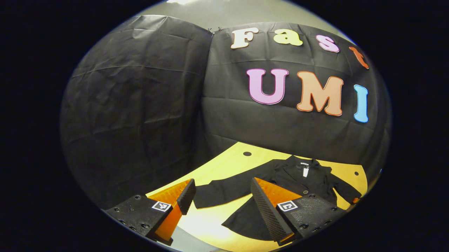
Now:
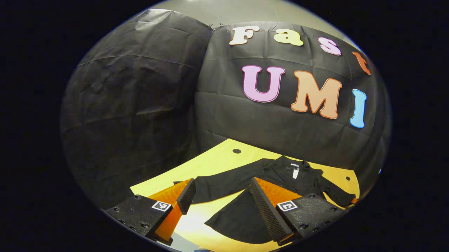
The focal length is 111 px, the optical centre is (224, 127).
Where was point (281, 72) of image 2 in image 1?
[285, 73]
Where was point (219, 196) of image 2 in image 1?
[234, 198]
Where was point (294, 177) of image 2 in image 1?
[305, 176]
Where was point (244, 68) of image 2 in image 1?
[248, 72]
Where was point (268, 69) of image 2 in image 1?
[272, 71]
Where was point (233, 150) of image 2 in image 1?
[243, 153]
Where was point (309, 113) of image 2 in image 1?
[315, 112]
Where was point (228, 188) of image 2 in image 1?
[242, 190]
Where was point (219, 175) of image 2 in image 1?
[232, 178]
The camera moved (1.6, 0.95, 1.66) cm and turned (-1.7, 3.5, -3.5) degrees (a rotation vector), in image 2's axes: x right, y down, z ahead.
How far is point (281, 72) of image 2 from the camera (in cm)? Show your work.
Same point in image 1: (285, 73)
Lens distortion: too large to triangulate
Estimated depth ~ 58.0 cm
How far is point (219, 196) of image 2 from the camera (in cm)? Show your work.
Same point in image 1: (234, 198)
Lens distortion: too large to triangulate
Estimated depth ~ 30.8 cm
